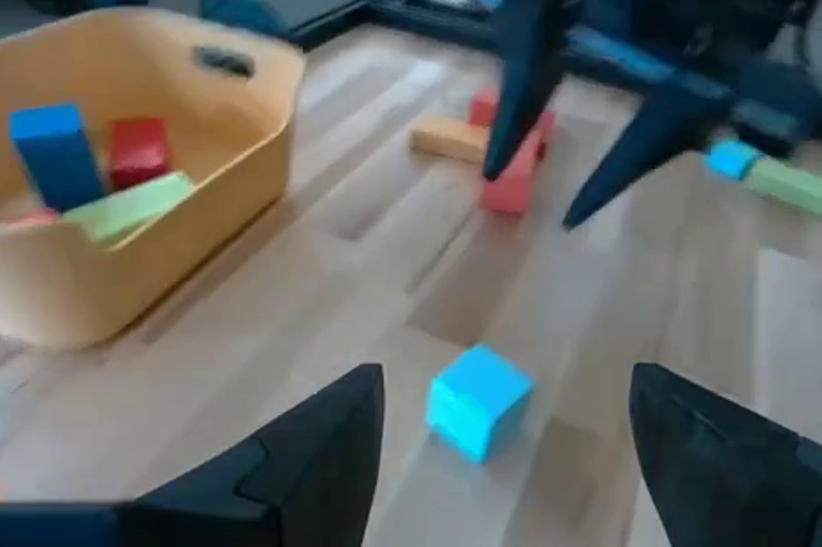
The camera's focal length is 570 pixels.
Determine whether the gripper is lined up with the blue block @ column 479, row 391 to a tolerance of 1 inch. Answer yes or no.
No.
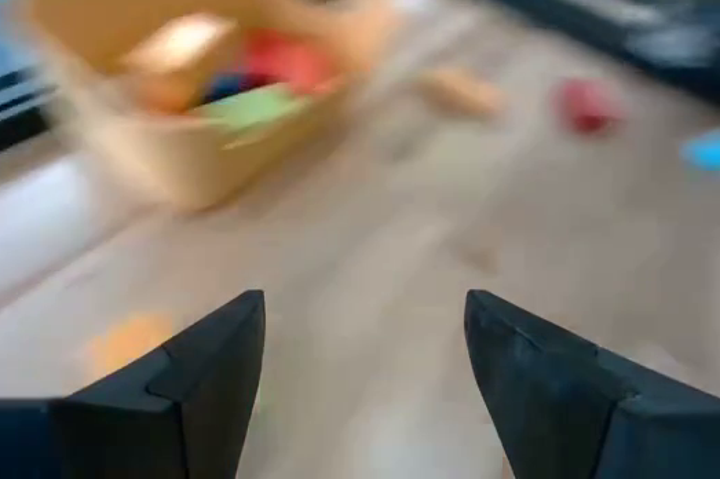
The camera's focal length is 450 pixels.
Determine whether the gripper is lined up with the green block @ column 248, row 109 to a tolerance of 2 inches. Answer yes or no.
No.
